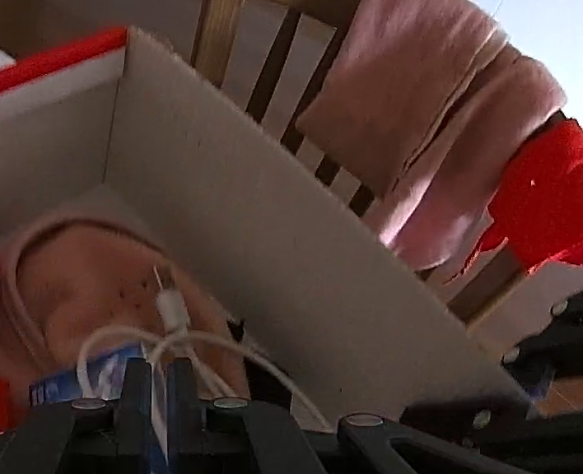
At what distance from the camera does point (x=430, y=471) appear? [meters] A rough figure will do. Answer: 0.09
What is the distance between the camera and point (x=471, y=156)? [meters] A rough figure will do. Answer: 0.56
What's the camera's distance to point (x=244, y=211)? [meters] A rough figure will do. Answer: 0.28
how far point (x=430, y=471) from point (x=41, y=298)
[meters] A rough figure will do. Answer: 0.20
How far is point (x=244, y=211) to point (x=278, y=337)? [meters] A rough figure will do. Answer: 0.07
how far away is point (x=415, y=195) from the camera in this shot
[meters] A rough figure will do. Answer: 0.59
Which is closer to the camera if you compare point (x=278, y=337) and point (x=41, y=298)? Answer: point (x=41, y=298)
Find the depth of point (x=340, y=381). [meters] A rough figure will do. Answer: 0.28
